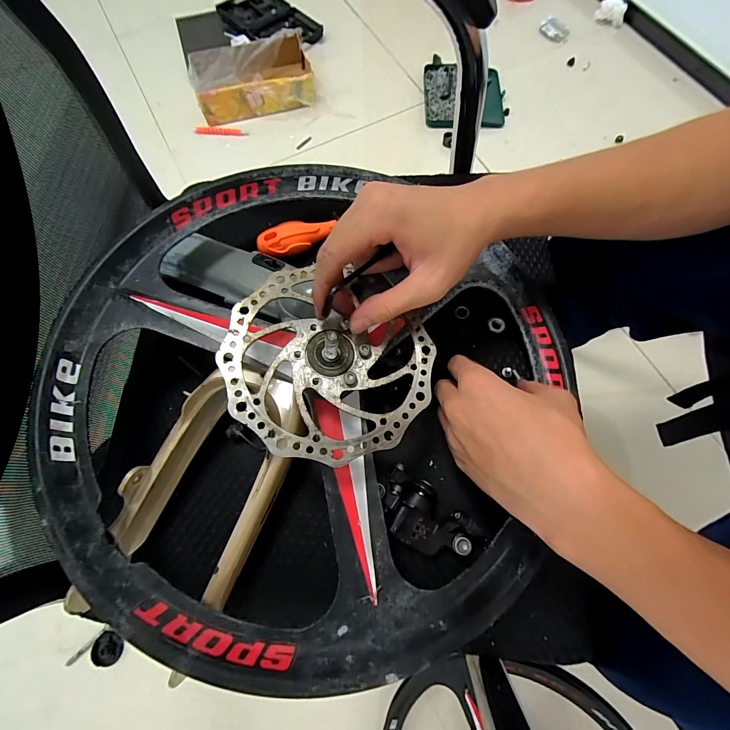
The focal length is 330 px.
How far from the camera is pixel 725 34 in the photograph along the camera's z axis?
1037 mm

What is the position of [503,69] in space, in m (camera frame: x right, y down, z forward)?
(0.455, -0.970, 1.098)

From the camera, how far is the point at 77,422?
0.797ft

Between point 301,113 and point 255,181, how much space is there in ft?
3.051

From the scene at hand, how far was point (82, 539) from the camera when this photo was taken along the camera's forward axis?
0.214m

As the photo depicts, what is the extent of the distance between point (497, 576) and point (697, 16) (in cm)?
168.4

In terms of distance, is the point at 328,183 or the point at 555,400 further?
the point at 328,183

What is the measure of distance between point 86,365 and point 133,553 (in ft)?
0.513

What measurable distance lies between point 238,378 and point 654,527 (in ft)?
0.813

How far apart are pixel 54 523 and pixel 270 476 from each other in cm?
13.2

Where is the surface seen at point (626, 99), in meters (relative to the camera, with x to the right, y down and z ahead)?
(0.828, -0.839, 1.058)

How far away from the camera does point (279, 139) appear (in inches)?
40.82

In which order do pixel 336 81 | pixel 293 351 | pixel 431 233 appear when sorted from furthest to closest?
1. pixel 336 81
2. pixel 293 351
3. pixel 431 233

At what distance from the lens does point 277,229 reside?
343 millimetres

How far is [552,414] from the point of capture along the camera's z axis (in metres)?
0.206

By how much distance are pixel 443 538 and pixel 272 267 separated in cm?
28.1

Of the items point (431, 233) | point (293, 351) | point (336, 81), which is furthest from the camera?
point (336, 81)

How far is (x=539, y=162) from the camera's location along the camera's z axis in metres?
1.049

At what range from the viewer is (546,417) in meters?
0.205

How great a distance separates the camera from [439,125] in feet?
3.371

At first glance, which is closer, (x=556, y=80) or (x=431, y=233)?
(x=431, y=233)

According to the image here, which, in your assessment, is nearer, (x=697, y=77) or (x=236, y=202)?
(x=236, y=202)

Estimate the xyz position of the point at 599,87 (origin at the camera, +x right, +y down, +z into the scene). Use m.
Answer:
(0.759, -0.899, 1.083)
